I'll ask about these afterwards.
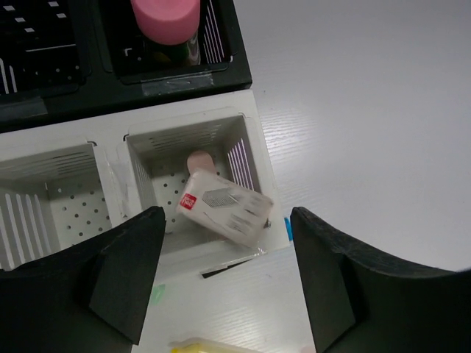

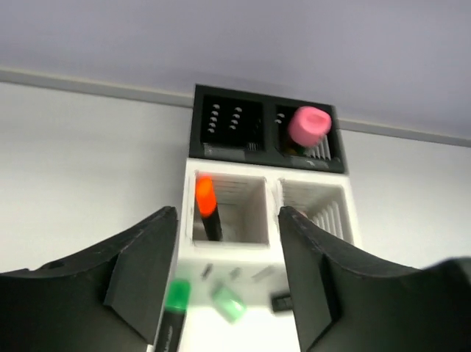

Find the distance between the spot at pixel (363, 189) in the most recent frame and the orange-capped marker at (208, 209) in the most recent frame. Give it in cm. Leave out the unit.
33.0
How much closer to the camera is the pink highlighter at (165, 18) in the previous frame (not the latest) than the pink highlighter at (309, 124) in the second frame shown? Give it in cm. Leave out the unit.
17.9
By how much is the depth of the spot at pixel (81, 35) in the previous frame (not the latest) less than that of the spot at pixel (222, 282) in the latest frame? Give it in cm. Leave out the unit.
19.8
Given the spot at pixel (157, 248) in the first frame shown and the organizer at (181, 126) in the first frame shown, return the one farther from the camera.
organizer at (181, 126) in the first frame shown
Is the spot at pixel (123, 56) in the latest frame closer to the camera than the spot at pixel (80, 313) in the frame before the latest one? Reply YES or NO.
NO.
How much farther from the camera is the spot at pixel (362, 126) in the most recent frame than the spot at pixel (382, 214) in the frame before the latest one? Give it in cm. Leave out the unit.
25.4
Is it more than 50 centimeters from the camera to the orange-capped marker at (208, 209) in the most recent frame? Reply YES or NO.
NO.
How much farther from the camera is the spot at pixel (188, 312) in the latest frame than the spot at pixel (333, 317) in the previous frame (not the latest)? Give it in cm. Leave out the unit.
26.5
